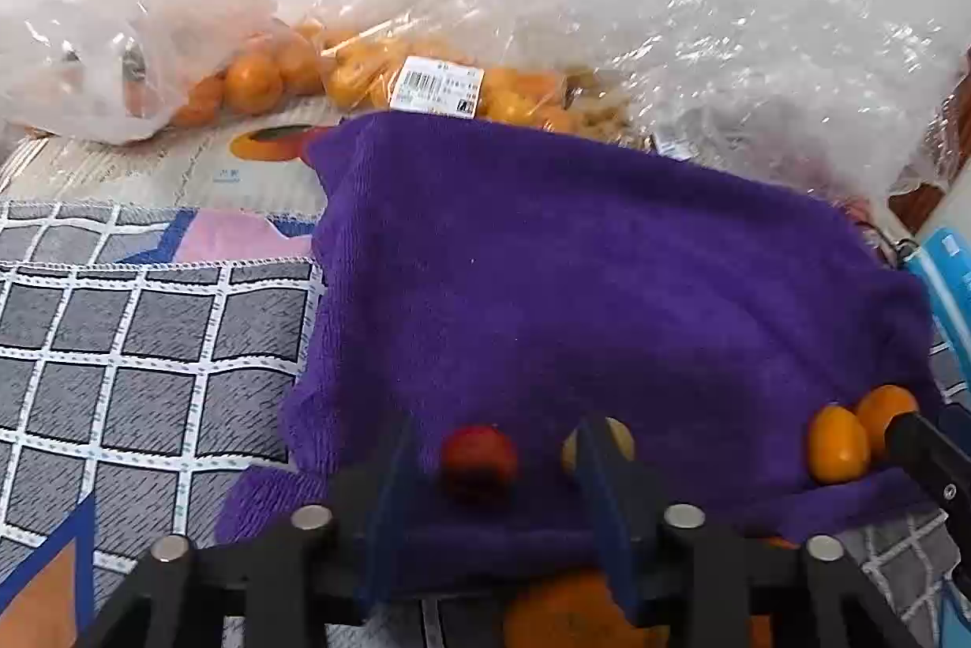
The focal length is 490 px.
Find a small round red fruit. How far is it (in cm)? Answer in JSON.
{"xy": [475, 457], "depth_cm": 13.9}
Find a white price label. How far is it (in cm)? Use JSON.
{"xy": [427, 86], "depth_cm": 27.2}
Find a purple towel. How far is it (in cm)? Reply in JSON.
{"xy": [524, 282], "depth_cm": 21.6}
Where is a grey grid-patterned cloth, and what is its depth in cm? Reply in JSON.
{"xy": [103, 382], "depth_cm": 13.9}
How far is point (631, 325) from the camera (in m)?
0.215
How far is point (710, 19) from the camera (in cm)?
26.3
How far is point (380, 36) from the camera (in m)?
0.275
